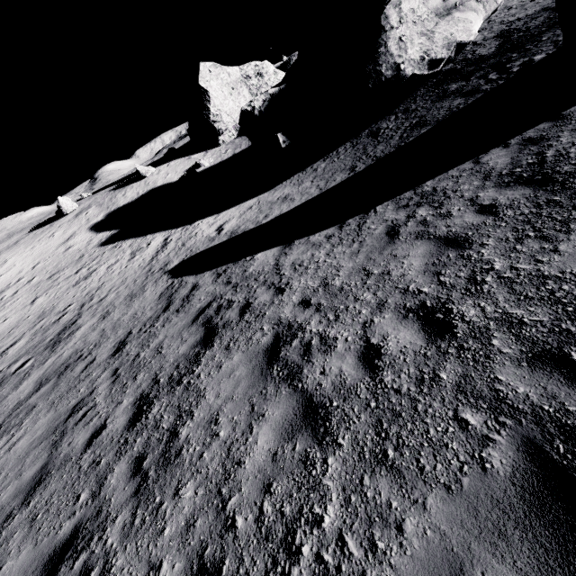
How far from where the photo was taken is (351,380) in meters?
4.02

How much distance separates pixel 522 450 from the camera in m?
2.46

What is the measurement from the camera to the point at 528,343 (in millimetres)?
3180

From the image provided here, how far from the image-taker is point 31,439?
22.9 feet

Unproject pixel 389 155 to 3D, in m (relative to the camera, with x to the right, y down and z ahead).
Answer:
(4.33, -5.68, 12.31)

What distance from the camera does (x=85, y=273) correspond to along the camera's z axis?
19.3 m

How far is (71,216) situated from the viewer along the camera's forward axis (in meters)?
30.8

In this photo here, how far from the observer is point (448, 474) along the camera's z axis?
2588 millimetres

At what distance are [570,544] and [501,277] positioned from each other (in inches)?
124

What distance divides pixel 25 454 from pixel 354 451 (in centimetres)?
775

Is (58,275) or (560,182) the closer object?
(560,182)

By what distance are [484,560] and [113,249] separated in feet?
80.6

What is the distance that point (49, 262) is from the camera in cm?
2344

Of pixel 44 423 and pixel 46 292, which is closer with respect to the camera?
pixel 44 423

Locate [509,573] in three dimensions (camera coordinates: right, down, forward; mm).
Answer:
(1512, 1948, 1963)

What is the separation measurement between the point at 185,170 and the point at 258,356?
31.3 meters

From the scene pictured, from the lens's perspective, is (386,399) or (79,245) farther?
(79,245)

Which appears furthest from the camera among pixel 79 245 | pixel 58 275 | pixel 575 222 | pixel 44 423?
pixel 79 245

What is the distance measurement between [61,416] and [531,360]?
9633 mm

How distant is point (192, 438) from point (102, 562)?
1.63 metres

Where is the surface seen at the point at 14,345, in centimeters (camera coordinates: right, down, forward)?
(-1312, 274, 1383)

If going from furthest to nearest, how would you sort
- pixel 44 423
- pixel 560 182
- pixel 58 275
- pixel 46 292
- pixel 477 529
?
pixel 58 275 → pixel 46 292 → pixel 44 423 → pixel 560 182 → pixel 477 529

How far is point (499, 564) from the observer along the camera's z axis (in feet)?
6.61
